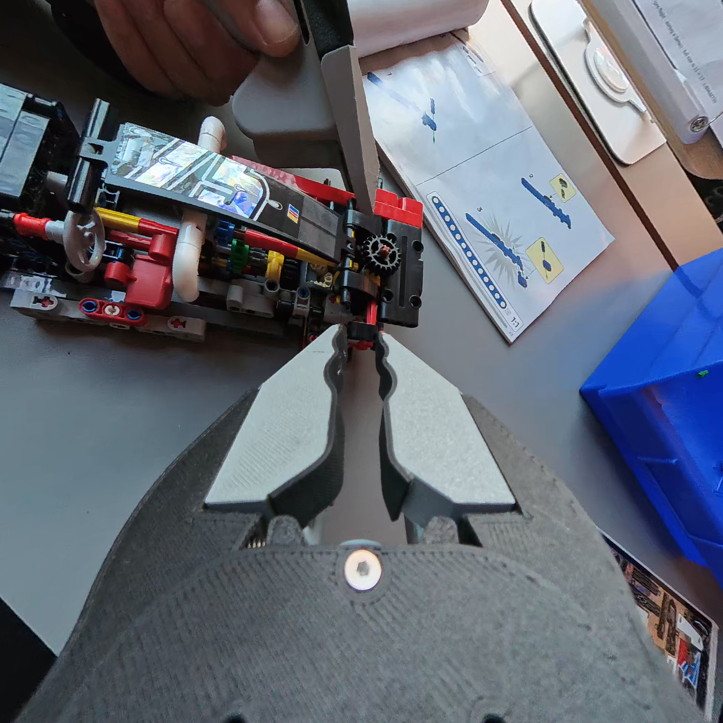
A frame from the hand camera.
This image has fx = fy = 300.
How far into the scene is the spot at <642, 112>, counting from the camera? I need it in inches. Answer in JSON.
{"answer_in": 15.7}

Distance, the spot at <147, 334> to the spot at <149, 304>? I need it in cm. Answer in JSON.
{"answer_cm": 4.0}

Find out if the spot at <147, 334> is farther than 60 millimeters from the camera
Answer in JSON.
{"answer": true}

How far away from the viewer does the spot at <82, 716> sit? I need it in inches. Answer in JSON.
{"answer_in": 1.4}

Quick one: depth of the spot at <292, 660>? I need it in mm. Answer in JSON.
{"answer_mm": 41}

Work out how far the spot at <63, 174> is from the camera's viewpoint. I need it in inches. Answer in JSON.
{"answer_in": 4.5}

